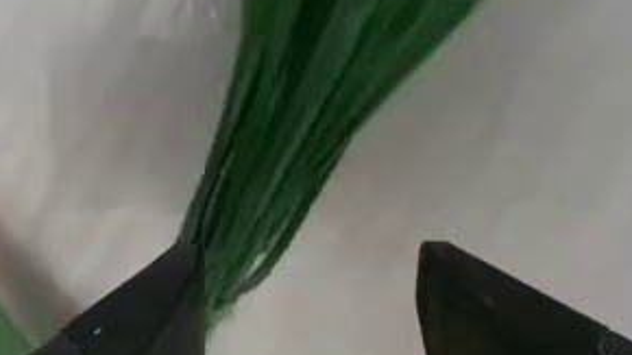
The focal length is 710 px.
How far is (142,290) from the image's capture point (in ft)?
0.282

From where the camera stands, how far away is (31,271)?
149mm

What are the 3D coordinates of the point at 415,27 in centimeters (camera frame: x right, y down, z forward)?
(1.8, -2.8, 13.2)

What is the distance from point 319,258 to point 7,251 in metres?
0.067

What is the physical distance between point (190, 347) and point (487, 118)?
80 mm

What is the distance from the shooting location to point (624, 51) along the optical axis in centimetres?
14.0

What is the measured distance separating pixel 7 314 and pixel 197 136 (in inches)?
2.36

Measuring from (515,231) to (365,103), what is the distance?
0.042 meters

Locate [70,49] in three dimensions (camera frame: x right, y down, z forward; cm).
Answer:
(-4.9, -2.6, 13.7)

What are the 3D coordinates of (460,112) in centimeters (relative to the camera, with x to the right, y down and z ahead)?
(2.8, -1.3, 14.3)

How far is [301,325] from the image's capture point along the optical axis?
0.508 ft

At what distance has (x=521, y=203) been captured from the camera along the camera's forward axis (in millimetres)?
148

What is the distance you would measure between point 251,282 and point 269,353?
0.060ft

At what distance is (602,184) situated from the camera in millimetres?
148

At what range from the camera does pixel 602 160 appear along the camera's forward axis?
0.480 feet

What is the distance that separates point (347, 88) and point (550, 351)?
0.071 metres

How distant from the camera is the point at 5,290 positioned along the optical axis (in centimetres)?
15.1

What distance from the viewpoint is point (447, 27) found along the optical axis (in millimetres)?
135
